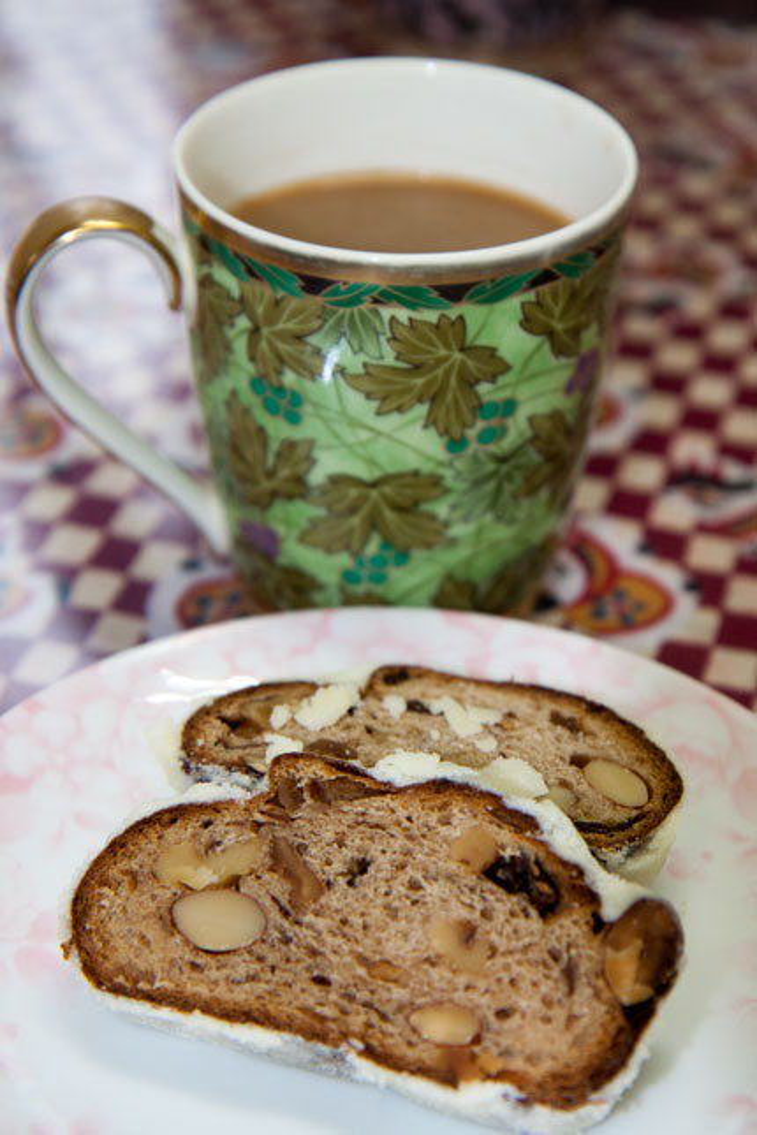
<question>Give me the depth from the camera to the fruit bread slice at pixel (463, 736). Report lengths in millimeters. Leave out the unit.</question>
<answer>357</answer>
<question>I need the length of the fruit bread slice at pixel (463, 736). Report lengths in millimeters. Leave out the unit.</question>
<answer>90</answer>
